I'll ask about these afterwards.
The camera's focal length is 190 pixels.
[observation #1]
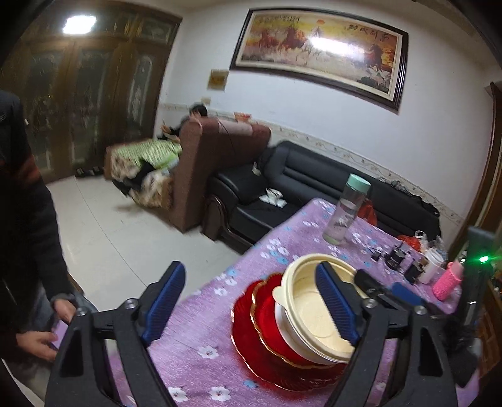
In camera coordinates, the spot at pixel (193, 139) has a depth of 4 feet.
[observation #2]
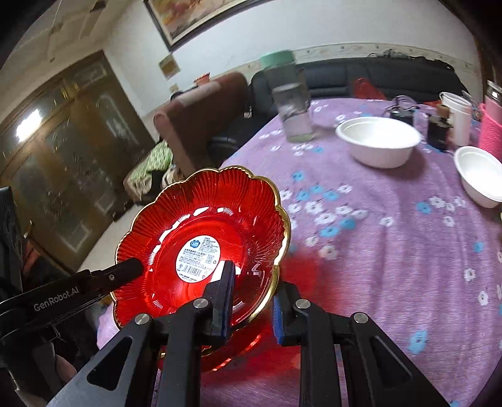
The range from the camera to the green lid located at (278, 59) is 1 foot.
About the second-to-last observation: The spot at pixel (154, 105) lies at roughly 8 feet from the camera.
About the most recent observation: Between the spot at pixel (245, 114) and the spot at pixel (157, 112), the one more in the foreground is the spot at pixel (157, 112).
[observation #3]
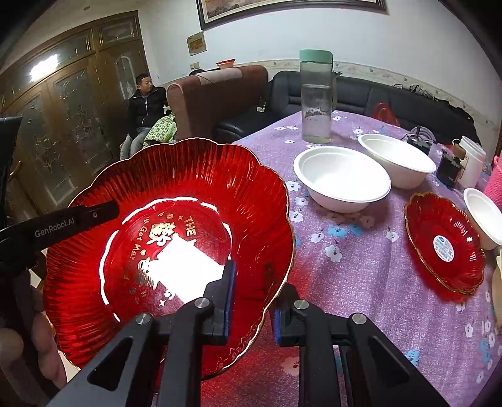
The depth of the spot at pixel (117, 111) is 7 feet.
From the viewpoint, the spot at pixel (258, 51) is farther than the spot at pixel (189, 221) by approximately 4 feet.
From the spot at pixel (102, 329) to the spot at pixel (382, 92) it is 5 feet.
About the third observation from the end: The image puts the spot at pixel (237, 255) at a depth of 5 feet.
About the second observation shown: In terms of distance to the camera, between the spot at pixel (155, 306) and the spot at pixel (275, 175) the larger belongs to the spot at pixel (275, 175).
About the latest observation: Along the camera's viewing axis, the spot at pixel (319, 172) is 1 foot out.
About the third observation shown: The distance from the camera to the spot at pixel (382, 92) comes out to 3 feet.
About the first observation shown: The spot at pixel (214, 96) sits 7 feet from the camera.
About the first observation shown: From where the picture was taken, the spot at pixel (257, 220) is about 4 feet away.
